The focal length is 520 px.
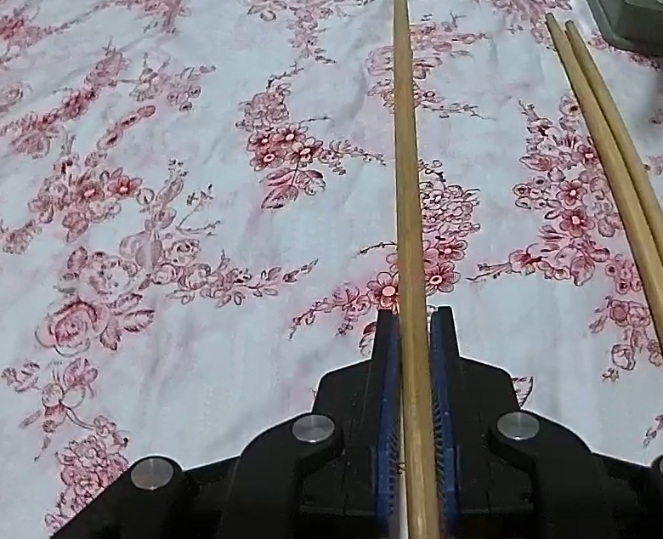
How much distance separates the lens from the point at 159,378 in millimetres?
127

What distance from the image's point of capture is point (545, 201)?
0.151 metres

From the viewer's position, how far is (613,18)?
191 millimetres

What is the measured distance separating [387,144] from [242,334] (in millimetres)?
77

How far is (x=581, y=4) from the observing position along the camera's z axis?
0.212 meters

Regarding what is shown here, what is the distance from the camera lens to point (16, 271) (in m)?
0.145

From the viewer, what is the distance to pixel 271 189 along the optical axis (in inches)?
6.18

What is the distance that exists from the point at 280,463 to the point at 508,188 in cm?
11.6

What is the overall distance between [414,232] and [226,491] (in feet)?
0.302

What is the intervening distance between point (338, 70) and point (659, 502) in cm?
17.3

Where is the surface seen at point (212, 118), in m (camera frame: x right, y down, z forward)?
(-0.043, -0.051, 0.175)

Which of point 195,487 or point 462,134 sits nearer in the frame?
point 195,487

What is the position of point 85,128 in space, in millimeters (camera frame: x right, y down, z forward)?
(-93, -48, 175)

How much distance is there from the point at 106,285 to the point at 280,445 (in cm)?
8.9

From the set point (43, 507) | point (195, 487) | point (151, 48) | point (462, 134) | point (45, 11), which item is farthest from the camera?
point (45, 11)

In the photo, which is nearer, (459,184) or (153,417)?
(153,417)

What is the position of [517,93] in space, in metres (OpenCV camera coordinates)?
(0.068, -0.064, 0.177)

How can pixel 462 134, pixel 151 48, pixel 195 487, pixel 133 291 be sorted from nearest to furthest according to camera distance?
pixel 195 487
pixel 133 291
pixel 462 134
pixel 151 48

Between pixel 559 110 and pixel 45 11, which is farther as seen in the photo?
pixel 45 11

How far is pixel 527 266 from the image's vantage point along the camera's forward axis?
5.50 inches

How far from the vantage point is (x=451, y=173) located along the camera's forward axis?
6.22 inches

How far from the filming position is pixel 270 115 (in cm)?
17.5
